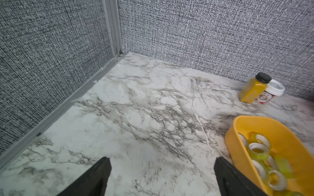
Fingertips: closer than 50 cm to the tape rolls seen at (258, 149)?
Yes.

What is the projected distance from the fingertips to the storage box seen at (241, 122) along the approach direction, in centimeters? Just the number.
16.3

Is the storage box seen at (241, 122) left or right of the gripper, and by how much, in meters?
right: 0.206

